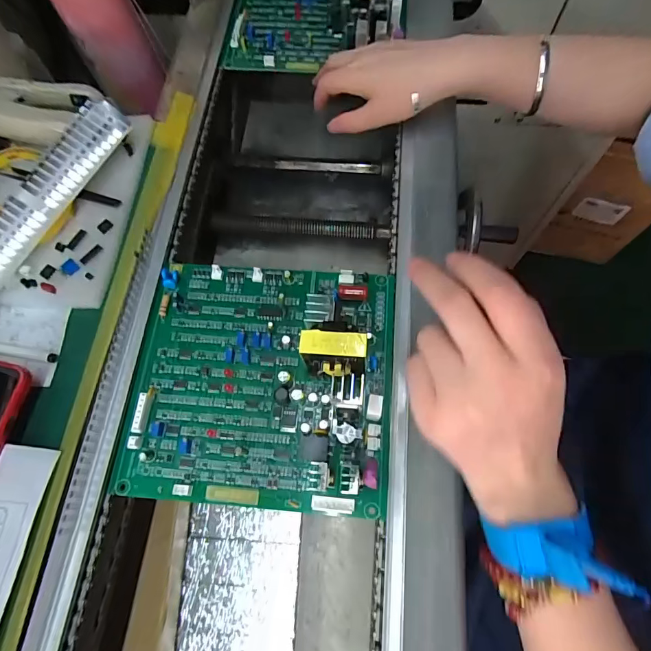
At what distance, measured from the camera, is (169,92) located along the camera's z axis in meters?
0.406

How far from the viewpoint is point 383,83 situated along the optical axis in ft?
1.119

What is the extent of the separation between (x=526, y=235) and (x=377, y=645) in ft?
3.056

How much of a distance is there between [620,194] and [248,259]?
876 mm

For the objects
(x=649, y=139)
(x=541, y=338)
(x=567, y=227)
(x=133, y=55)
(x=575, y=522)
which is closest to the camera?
(x=541, y=338)

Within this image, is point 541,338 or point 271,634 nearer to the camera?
point 541,338

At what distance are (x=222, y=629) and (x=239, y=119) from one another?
0.569 meters

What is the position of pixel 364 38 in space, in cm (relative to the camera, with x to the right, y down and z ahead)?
(3.8, -28.3, 40.8)

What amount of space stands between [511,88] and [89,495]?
0.439m

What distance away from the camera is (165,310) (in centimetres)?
32.9

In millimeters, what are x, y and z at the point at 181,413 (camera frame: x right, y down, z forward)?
(-104, 63, 300)

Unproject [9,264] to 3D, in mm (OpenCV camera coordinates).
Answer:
(-242, -47, 317)

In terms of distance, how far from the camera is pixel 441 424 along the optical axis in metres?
0.199

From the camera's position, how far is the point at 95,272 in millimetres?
319

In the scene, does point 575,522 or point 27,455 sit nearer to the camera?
point 575,522

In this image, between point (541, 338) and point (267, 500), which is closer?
point (541, 338)

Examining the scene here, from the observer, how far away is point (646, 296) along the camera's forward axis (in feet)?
3.771

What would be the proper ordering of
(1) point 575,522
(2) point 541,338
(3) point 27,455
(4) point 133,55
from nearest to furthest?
1. (2) point 541,338
2. (1) point 575,522
3. (3) point 27,455
4. (4) point 133,55

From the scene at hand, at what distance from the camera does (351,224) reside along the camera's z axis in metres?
0.432

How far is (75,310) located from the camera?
0.320 metres

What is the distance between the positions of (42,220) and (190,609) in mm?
334

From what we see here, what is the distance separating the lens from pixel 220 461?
0.287 m

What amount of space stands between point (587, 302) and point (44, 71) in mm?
1333
